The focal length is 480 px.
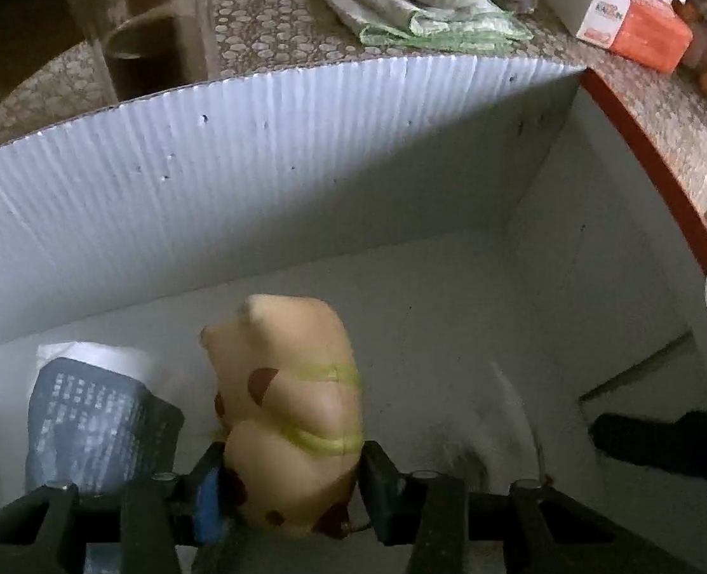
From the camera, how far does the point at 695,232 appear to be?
12.7 centimetres

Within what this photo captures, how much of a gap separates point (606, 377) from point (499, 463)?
0.196ft

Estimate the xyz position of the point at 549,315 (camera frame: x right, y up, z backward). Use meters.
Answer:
(0.095, -0.012, -0.217)

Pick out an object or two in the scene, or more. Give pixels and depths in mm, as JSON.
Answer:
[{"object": "packet", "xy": [91, 419], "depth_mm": 119}, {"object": "toy", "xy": [294, 406], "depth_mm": 124}, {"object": "box", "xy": [237, 171], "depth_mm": 155}]

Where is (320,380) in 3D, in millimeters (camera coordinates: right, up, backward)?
(-9, -26, -133)

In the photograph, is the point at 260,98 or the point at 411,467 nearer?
the point at 260,98

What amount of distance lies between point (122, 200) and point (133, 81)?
0.106 meters

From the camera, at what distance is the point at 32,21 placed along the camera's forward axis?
1.181 metres

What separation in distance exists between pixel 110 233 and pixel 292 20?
0.883 feet

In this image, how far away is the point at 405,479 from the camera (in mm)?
103

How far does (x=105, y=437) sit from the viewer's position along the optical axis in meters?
0.120

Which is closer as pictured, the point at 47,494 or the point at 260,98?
the point at 47,494

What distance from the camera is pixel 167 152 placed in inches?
5.39

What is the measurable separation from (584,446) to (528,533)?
0.144m

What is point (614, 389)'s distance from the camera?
178 millimetres

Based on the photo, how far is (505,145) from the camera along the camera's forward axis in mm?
184

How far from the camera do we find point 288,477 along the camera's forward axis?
0.118 meters

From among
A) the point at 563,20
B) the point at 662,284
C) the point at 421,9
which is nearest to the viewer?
the point at 662,284
